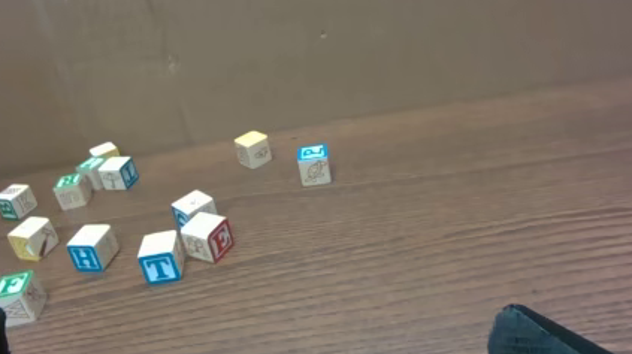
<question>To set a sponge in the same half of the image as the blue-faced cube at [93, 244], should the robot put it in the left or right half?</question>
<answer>Left.</answer>
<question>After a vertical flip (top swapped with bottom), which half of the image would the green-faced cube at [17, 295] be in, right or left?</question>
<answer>Left.</answer>
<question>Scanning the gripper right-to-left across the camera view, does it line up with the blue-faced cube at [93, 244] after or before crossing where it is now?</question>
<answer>After.</answer>
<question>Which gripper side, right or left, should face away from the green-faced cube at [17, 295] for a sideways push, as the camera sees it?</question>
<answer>Right.</answer>
